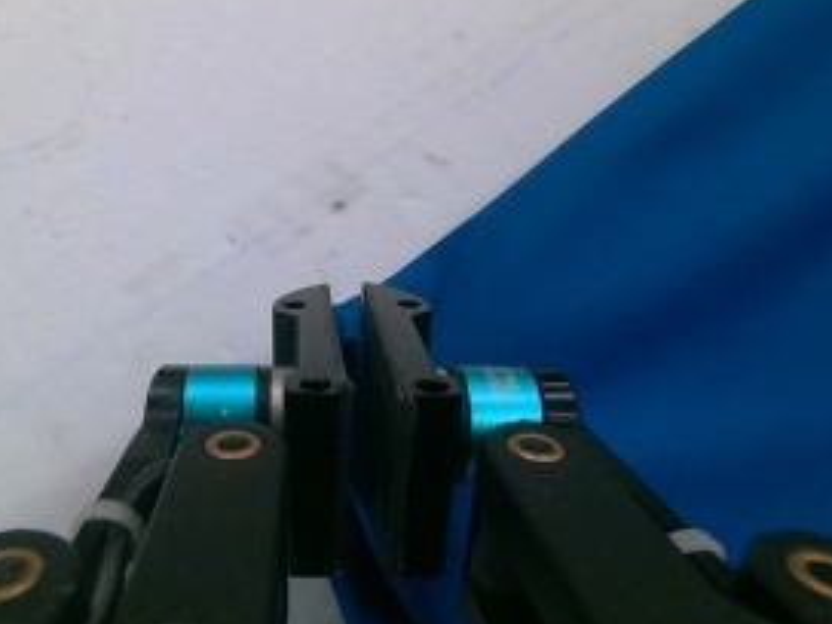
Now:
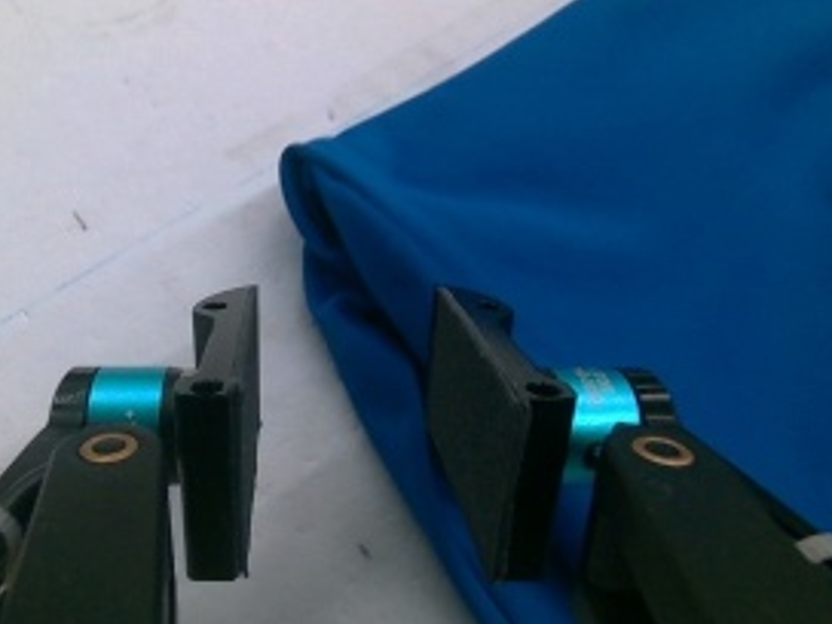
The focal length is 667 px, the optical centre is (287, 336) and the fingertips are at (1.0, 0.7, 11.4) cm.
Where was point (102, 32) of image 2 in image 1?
[8, 161]
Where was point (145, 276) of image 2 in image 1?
[35, 425]
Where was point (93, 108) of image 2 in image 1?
out of view
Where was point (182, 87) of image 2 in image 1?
[82, 216]
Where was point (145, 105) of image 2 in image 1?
[45, 238]
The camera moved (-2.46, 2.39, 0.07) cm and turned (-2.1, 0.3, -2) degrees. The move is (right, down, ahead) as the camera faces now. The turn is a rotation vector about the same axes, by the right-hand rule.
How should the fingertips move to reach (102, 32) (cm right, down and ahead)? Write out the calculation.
Same point in image 1: (8, 161)
Lens distortion: small
Corrected for the turn = (8, 161) rotated by (2.1, -0.3, 2) degrees = (8, 124)
Parallax in x = 8 - 102 = -94 px
Pixels from centre = 8 - 287 = -279 px
Depth = (focal length · move right - pixels from centre · move ahead) / parallax = (667 · (-2.46) - (-279) · 0.07) / (-94) = (-1640.82 - (-19.53)) / (-94) = -1621.29 / (-94) = 17.2 cm
Right of the camera = (x - centre x) · depth / focal length = (102 - 287) · 17.2 / 667 = -4.8 cm
Down from the camera = (y - centre y) · depth / focal length = (32 - 336) · 17.2 / 667 = -7.8 cm
From the fingertips = (right, down, depth) - fingertips = (-4.8, -7.8, 17.2) - (1.0, 0.7, 11.4) = (-5.8, -8.5, 5.8) cm
Between the fingers? no
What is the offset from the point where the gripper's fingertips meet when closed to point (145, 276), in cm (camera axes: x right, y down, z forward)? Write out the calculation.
Same point in image 1: (35, 425)
Lens distortion: small
Corrected for the turn = (35, 425) rotated by (2.1, -0.3, 2) degrees = (29, 392)
Parallax in x = 29 - 145 = -116 px
Pixels from centre = 29 - 287 = -258 px
Depth = (focal length · move right - pixels from centre · move ahead) / parallax = (667 · (-2.46) - (-258) · 0.07) / (-116) = (-1640.82 - (-18.06)) / (-116) = -1622.76 / (-116) = 14.0 cm
Right of the camera = (x - centre x) · depth / focal length = (145 - 287) · 14.0 / 667 = -3.0 cm
Down from the camera = (y - centre y) · depth / focal length = (276 - 336) · 14.0 / 667 = -1.3 cm
From the fingertips = (right, down, depth) - fingertips = (-3.0, -1.3, 14.0) - (1.0, 0.7, 11.4) = (-4.0, -2.0, 2.6) cm
Between the fingers? no
